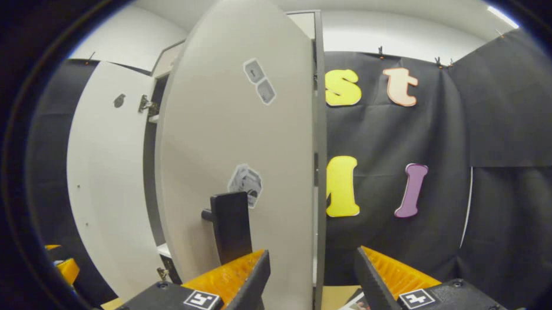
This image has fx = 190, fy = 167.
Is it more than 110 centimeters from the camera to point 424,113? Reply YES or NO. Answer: NO
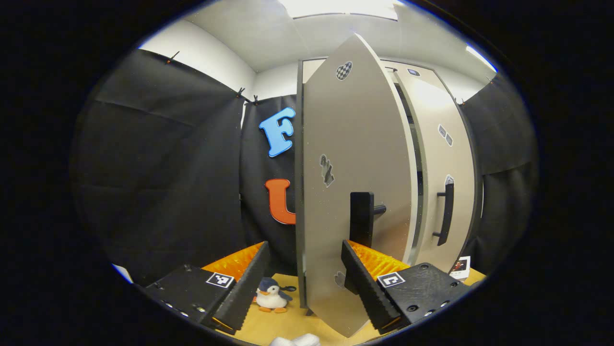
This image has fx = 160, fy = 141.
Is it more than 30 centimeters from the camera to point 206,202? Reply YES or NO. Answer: YES
